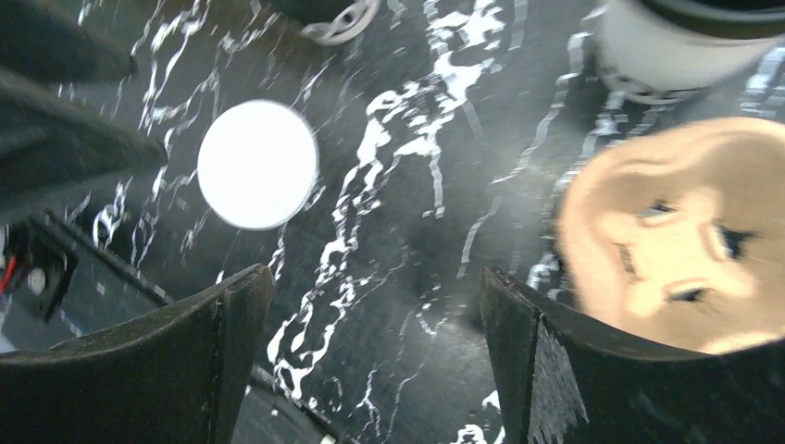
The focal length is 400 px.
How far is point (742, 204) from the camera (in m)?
0.18
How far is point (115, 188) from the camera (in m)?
0.34
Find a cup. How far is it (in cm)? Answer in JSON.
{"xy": [674, 43], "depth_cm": 14.1}
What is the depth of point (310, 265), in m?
0.28
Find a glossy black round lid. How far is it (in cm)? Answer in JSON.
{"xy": [764, 25], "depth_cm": 11.3}
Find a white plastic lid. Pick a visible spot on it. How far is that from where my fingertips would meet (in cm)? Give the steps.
Where the fingertips would meet: at (371, 273), depth ≈ 14.9 cm
White plastic lid: at (257, 164), depth ≈ 28.1 cm
Forward = object depth - fingertip depth = 28.1 - 14.9 = 13.2 cm
Right of the fingertips ≈ -8.7 cm
Down from the fingertips ≈ -6.1 cm
Straight-line distance = sqrt(forward^2 + right^2 + down^2) = sqrt(13.2^2 + (-8.7)^2 + (-6.1)^2) = 16.9 cm
